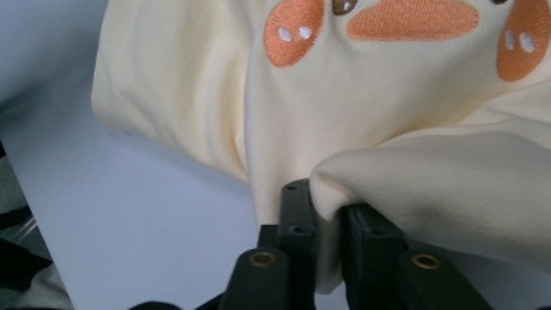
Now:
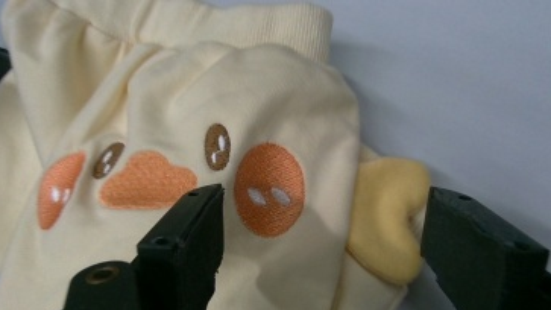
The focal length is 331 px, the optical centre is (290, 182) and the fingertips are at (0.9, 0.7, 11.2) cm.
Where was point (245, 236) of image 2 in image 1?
[491, 78]
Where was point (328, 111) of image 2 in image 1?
out of view
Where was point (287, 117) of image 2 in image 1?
out of view
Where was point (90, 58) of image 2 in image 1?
out of view
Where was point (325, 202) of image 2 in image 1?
out of view
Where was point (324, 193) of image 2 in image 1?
out of view
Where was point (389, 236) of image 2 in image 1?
out of view
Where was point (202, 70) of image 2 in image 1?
out of view
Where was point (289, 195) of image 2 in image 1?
[534, 41]
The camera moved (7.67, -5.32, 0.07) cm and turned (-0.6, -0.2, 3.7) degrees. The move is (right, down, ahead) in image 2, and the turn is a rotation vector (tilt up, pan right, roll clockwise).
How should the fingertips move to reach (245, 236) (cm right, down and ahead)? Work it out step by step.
Match in image 1: (491, 78)
Lens distortion: small
With the camera's turn undone = (491, 78) rotated by (0.6, 0.2, -3.7) degrees = (486, 61)
Parallax in x = 486 - 245 = 241 px
Pixels from centre = 486 - 290 = 196 px
Depth = (focal length * move right - pixels from centre * move ahead) / parallax = (331 * 7.67 - 196 * 0.07) / 241 = (2538.77 - 13.72) / 241 = 2525.05 / 241 = 10.5 cm
Right of the camera = (x - centre x) * depth / focal length = (245 - 290) * 10.5 / 331 = -1.4 cm
Down from the camera = (y - centre y) * depth / focal length = (236 - 182) * 10.5 / 331 = 1.7 cm
From the fingertips = (right, down, depth) - fingertips = (-1.4, 1.7, 10.5) - (0.9, 0.7, 11.2) = (-2.3, 1.0, -0.7) cm
Would closing now pinch that exact spot? maybe
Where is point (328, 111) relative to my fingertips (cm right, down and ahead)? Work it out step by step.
Match in image 1: out of view, so can't triangulate
Depth by eye ≈ 11.8 cm
Right of the camera = (x - centre x) * depth / focal length = (328 - 290) * 11.8 / 331 = 1.4 cm
Down from the camera = (y - centre y) * depth / focal length = (111 - 182) * 11.8 / 331 = -2.5 cm
From the fingertips = (right, down, depth) - fingertips = (1.4, -2.5, 11.8) - (0.9, 0.7, 11.2) = (0.5, -3.2, 0.6) cm
Would closing now pinch that exact spot? no
